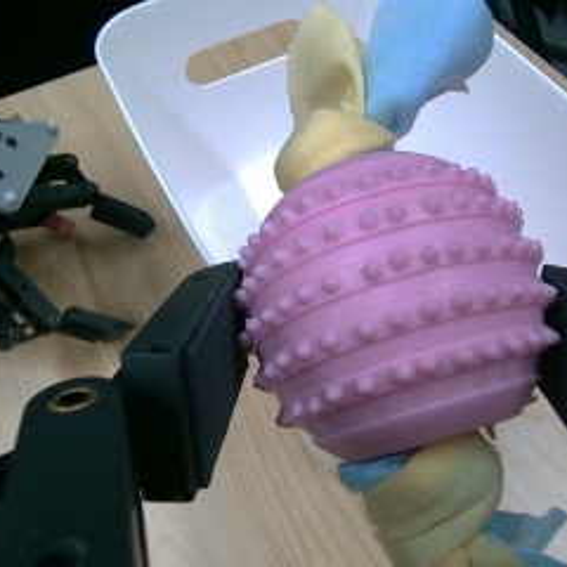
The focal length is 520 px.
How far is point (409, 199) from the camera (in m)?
0.076
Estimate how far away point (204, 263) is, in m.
0.367
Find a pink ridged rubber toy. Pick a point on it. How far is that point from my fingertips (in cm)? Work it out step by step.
Where the fingertips would meet: at (389, 313), depth ~ 11.2 cm
Pink ridged rubber toy: at (393, 294), depth ~ 7.0 cm
Ahead = object depth - fingertip depth = 7.0 - 11.2 = -4.2 cm
Right of the fingertips ~ -0.3 cm
Down from the fingertips ~ -0.5 cm
Straight-line distance = sqrt(ahead**2 + right**2 + down**2) = sqrt((-4.2)**2 + (-0.3)**2 + (-0.5)**2) = 4.2 cm
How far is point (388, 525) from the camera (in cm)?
7.5
